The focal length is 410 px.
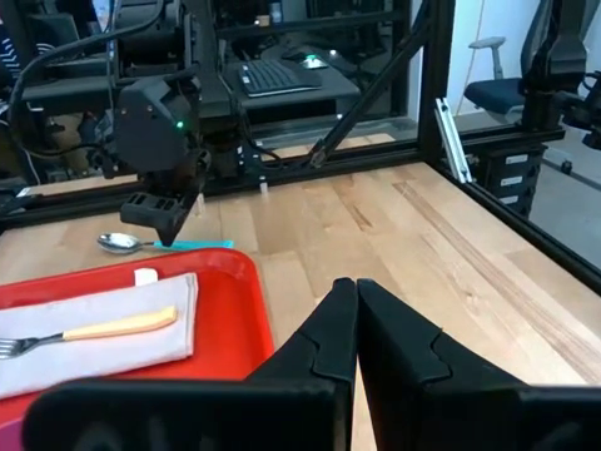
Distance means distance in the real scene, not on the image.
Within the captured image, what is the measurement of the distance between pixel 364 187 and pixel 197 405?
0.646 m

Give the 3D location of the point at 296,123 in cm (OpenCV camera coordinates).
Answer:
(-1.0, -25.0, 99.9)

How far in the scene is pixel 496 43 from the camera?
2373 millimetres

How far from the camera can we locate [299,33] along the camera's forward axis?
3.390 m

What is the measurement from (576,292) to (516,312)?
78 mm

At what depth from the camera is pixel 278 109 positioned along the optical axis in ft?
3.177

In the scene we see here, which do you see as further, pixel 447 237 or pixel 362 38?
pixel 362 38

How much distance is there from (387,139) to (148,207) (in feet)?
1.788

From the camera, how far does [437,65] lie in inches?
26.00

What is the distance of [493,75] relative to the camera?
2.546 m

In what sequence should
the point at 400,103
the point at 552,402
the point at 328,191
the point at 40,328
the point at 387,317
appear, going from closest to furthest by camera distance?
the point at 552,402, the point at 387,317, the point at 40,328, the point at 328,191, the point at 400,103

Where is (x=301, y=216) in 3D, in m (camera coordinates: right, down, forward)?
(0.001, -0.014, 0.602)

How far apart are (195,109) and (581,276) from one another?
441 mm

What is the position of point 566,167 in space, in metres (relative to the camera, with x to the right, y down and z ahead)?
(1.585, -0.347, 2.379)

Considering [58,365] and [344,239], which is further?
[344,239]

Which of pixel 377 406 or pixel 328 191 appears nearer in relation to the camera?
pixel 377 406

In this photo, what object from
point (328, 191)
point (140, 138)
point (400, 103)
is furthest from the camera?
point (400, 103)

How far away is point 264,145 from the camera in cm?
83.5

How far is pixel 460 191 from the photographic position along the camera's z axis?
0.632 metres

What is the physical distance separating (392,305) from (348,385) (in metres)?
0.031

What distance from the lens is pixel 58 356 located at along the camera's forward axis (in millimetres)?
389

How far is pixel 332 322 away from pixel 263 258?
1.441ft

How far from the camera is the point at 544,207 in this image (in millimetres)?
2019
